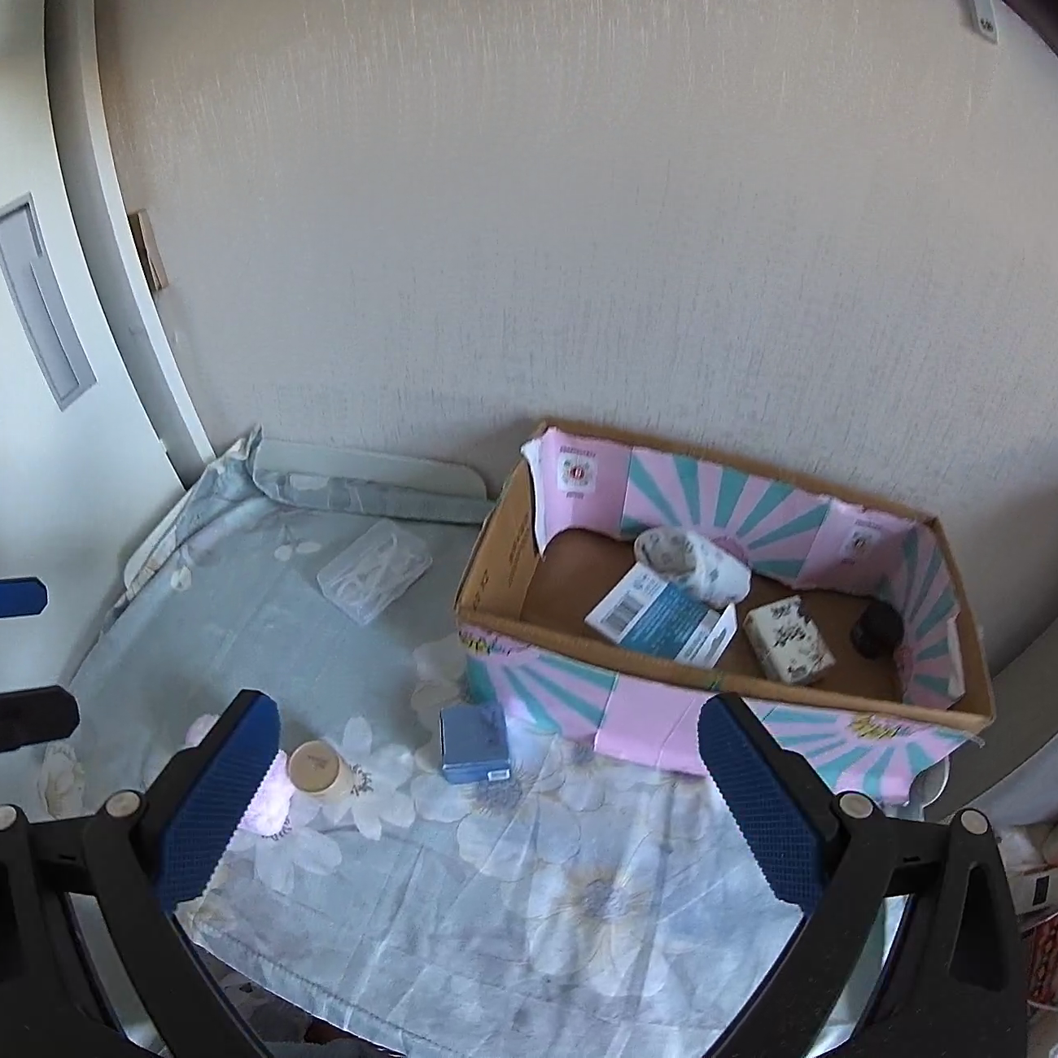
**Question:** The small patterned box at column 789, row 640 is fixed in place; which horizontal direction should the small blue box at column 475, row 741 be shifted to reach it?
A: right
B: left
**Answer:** A

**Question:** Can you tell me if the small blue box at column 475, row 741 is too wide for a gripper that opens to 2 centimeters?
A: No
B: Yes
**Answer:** B

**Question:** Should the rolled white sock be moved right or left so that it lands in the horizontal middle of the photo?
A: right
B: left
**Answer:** B

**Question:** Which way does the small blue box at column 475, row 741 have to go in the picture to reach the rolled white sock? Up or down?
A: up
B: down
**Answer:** A

